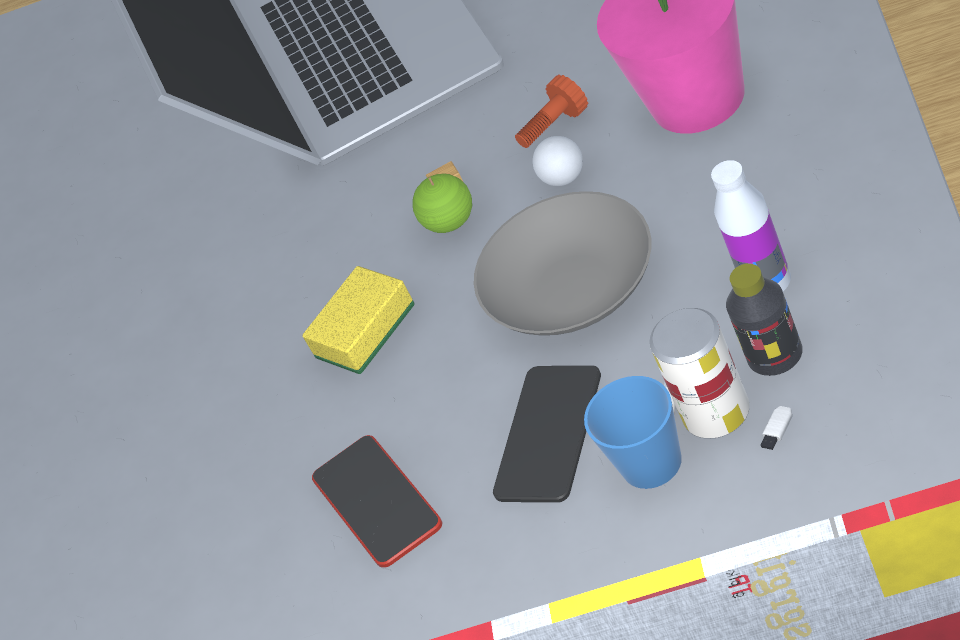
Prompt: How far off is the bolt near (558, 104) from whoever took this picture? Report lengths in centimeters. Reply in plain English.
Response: Approximately 252 cm.

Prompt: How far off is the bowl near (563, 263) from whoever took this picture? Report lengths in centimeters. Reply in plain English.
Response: Approximately 241 cm.

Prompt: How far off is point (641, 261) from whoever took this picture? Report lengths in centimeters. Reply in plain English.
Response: Approximately 234 cm.

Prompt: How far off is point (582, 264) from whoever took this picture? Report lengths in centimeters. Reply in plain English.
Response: Approximately 240 cm.

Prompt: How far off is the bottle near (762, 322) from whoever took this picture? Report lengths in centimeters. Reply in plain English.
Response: Approximately 217 cm.

